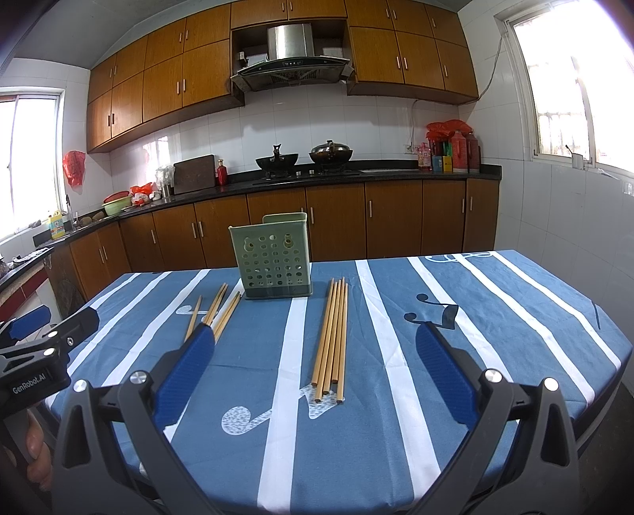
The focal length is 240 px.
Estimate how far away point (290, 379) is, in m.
0.26
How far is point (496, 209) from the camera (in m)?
1.54
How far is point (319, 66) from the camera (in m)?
1.29
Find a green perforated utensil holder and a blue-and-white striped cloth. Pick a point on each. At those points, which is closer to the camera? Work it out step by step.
Green perforated utensil holder: pixel (272, 249), depth ≈ 40.4 cm
Blue-and-white striped cloth: pixel (252, 435), depth ≈ 18.7 cm
Comparison: 18.7 < 40.4
Closer to the camera: blue-and-white striped cloth
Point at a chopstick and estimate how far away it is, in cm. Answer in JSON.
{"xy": [194, 315], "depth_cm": 39.3}
